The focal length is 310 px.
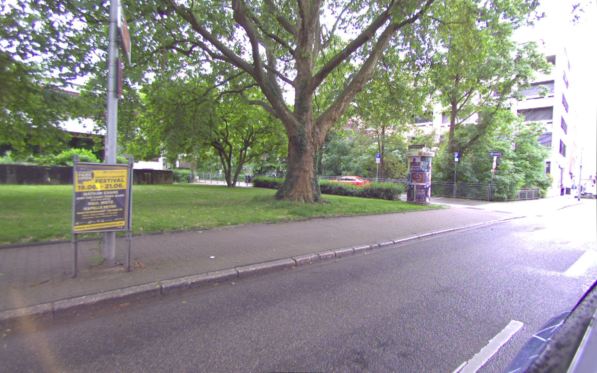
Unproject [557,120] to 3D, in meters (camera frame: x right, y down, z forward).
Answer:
(31.56, -7.22, 36.97)

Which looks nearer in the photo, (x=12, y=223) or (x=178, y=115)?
(x=12, y=223)

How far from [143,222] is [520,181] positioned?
25800mm

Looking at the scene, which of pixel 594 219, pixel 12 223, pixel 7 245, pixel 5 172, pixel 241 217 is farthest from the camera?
pixel 5 172

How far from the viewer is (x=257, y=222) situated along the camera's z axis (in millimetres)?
8624

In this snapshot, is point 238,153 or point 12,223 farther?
point 238,153

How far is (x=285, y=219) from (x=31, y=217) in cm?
628

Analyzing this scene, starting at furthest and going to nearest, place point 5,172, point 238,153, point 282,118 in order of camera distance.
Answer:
point 238,153, point 5,172, point 282,118

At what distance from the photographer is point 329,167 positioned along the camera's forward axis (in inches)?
1508

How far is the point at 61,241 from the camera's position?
580 cm

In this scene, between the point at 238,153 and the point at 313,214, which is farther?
the point at 238,153

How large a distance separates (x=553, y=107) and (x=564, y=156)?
10248 millimetres

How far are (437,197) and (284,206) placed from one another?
16440 millimetres

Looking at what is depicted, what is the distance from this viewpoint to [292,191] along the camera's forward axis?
1217 cm

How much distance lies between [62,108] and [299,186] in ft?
31.1

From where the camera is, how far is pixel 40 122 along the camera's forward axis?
12512mm

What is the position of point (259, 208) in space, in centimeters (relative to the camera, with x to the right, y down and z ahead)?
(-120, 85, 1065)

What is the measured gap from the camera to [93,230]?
427 centimetres

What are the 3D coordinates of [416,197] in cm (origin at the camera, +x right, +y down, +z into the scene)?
(649, 73, 1637)

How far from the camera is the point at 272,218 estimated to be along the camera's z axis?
362 inches

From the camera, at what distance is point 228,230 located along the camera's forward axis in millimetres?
7772

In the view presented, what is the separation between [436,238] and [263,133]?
20.8 metres

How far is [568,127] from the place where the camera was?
1767 inches
